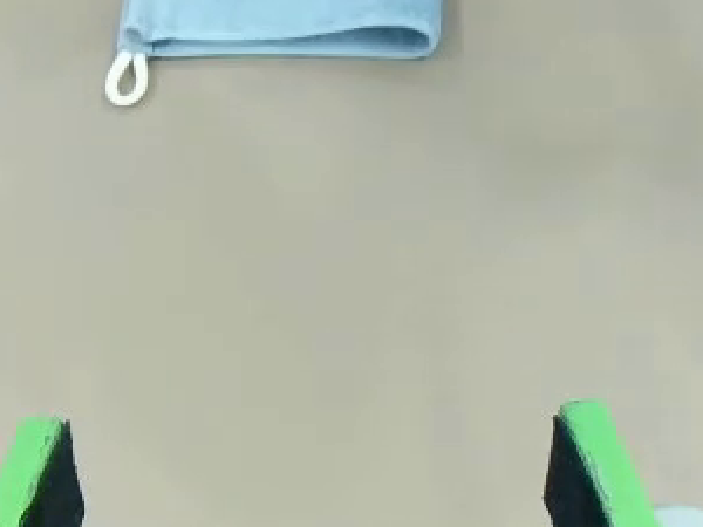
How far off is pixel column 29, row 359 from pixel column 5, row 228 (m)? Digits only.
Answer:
0.069
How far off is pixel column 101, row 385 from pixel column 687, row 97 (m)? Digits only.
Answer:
0.324
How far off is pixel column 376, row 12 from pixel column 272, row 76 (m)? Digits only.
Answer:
0.068
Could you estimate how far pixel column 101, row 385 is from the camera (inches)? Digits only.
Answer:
13.5
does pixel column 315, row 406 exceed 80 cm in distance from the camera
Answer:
nope
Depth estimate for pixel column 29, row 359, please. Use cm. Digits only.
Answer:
34.7
